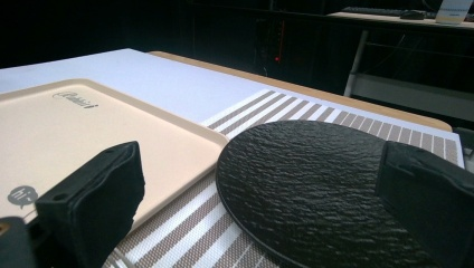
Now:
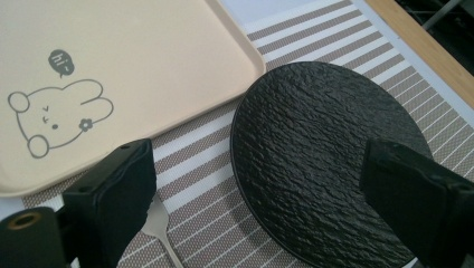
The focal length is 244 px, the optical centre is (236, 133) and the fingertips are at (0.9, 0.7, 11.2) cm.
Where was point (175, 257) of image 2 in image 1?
out of view
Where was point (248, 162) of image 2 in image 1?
[247, 211]
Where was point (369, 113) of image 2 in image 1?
[333, 143]
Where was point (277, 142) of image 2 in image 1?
[267, 188]
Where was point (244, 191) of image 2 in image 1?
[257, 237]
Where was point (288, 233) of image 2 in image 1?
[328, 262]
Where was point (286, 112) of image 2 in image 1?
[263, 164]
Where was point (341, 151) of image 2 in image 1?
[330, 177]
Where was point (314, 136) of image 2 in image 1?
[299, 174]
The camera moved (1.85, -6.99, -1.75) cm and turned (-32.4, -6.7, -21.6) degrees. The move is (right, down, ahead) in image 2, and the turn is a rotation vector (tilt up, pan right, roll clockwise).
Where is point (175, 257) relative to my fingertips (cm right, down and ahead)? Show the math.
Same point in image 1: out of view, so can't triangulate
Depth by eye ≈ 18.7 cm
Right of the camera = (x - centre x) × depth / focal length = (175 - 236) × 18.7 / 244 = -4.7 cm
Down from the camera = (y - centre y) × depth / focal length = (257 - 133) × 18.7 / 244 = 9.5 cm
Offset = (right, down, depth) - fingertips = (-4.7, 9.5, 18.7) - (0.9, 0.7, 11.2) = (-5.6, 8.8, 7.5) cm
Is that point where the fingertips would close? no
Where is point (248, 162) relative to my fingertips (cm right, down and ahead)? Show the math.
Same point in image 1: (247, 211)
Lens distortion: small
Without the rotation = (247, 211) rotated by (32.4, 6.7, 21.6) degrees = (272, 76)
Shift in y = 76 - 162 = -86 px
Pixels from centre = 76 - 133 = -57 px
Depth = (focal length × move down - pixels from centre × move ahead) / shift = (244 × (-6.99) - (-57) × (-1.75)) / (-86) = (-1705.56 - 99.75) / (-86) = -1805.31 / (-86) = 21.0 cm
Right of the camera = (x - centre x) × depth / focal length = (248 - 236) × 21.0 / 244 = 1.0 cm
Down from the camera = (y - centre y) × depth / focal length = (162 - 133) × 21.0 / 244 = 2.5 cm
Offset = (right, down, depth) - fingertips = (1.0, 2.5, 21.0) - (0.9, 0.7, 11.2) = (0.1, 1.8, 9.8) cm
Is that point where the fingertips would close? no
